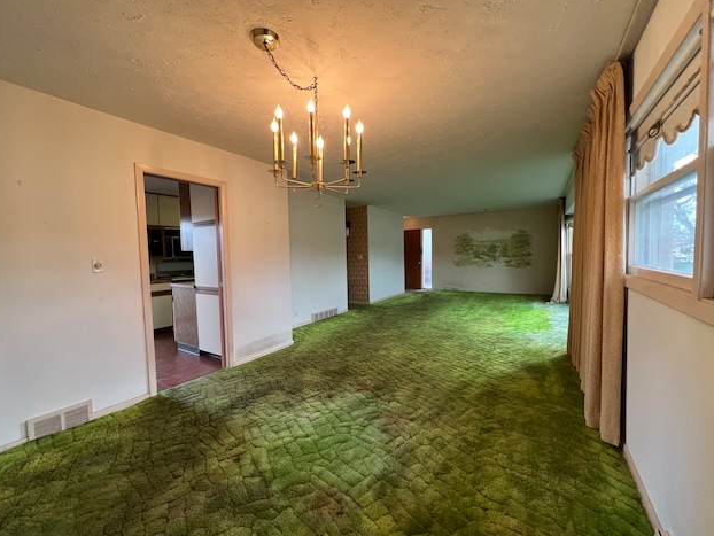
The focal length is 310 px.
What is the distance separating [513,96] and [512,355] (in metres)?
2.70

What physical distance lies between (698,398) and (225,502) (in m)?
2.03

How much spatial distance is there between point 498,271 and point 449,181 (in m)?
4.77

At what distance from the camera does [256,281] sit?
3723mm

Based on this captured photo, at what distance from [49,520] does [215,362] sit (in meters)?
2.15

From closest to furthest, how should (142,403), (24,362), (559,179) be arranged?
(24,362) < (142,403) < (559,179)

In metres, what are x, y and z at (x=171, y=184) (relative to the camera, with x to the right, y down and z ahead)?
(-2.91, -1.32, 4.80)

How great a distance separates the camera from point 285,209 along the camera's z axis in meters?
4.12

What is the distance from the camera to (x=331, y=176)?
4428mm

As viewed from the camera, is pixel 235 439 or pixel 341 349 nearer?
pixel 235 439

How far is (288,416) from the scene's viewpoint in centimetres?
235

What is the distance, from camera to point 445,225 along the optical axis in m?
9.42

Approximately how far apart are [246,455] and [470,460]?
136 centimetres

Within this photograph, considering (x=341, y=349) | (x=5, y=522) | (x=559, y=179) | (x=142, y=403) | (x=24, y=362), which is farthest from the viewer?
(x=559, y=179)

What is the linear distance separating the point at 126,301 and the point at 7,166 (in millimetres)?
1157

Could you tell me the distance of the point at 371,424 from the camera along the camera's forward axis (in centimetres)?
221

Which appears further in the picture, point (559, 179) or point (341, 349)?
point (559, 179)

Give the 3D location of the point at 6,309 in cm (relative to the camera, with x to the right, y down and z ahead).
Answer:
(-229, 27, 198)

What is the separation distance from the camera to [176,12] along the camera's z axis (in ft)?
4.64

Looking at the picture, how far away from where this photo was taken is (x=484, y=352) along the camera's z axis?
12.0 ft

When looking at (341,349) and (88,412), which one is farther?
(341,349)

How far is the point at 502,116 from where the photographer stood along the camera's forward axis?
2568 millimetres

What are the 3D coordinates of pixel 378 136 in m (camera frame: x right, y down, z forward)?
(0.21, -1.29, 2.99)
